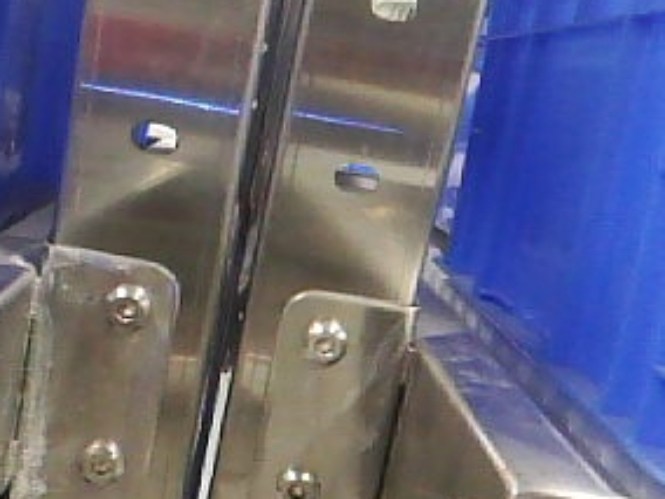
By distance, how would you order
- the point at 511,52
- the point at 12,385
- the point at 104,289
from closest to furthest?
the point at 12,385
the point at 104,289
the point at 511,52

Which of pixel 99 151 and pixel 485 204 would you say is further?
pixel 485 204

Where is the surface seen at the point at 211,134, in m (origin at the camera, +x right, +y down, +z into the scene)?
(-0.032, -0.031, 0.309)

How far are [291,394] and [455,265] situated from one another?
0.26 m

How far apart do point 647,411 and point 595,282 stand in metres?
0.07

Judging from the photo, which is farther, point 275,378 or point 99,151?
point 275,378

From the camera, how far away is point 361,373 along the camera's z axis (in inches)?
14.91

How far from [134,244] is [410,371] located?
0.332 feet

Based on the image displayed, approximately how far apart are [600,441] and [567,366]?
86 mm

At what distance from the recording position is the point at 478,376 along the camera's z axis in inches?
13.99

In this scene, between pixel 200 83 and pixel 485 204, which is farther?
pixel 485 204

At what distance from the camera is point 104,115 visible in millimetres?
295

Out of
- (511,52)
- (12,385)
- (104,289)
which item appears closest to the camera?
(12,385)

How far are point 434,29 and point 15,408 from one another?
146mm

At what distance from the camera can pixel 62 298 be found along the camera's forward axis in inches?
13.22

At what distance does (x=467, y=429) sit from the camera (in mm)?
314

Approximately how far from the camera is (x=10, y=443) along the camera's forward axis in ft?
0.92

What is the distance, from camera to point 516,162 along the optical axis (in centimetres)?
53.5

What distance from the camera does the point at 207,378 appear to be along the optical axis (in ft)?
1.14

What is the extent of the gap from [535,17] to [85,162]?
0.29 meters

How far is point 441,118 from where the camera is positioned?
31.3 centimetres

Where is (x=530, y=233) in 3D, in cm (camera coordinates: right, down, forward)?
(8.0, -0.7, 48.3)

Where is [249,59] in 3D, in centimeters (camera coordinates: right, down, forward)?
(-2.3, -5.2, 31.6)
